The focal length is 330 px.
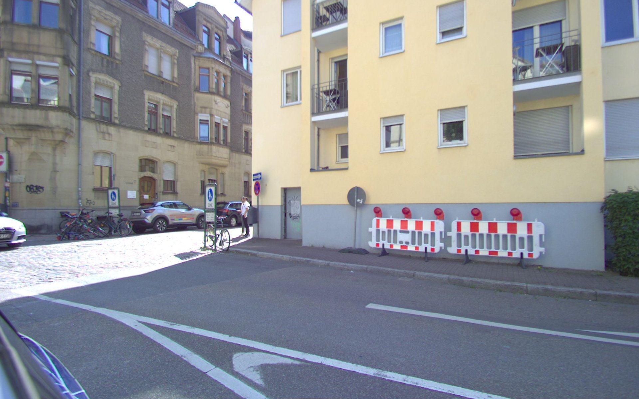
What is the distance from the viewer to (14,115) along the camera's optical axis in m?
14.2

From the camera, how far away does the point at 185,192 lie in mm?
21767

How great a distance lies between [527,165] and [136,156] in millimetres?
18722

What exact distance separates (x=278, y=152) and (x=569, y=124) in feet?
30.2

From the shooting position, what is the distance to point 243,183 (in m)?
27.3

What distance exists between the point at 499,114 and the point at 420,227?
3327 millimetres

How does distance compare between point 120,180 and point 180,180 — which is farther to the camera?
point 180,180

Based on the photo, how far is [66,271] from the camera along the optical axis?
719 cm

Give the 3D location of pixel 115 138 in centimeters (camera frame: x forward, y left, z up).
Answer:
(1771, 1061, 312)

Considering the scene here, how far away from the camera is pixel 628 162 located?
7966mm

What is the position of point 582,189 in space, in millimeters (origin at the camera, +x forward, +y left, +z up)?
(7359, -5942, 198)

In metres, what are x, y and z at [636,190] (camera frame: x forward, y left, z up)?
(7.88, -7.64, 0.19)

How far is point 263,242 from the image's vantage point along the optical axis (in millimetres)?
12291

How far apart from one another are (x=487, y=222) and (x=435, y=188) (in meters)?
1.54

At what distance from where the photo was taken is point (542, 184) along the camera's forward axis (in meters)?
7.72

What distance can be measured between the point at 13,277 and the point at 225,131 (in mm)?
18895

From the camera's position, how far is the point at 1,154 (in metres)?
14.7

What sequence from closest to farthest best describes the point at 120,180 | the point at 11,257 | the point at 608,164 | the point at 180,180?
the point at 608,164, the point at 11,257, the point at 120,180, the point at 180,180

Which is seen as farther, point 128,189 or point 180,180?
point 180,180

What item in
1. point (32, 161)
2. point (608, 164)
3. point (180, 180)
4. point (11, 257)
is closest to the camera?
point (608, 164)

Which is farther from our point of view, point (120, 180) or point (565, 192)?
point (120, 180)

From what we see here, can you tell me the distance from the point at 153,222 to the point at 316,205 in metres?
9.17

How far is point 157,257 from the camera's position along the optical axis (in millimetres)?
9266
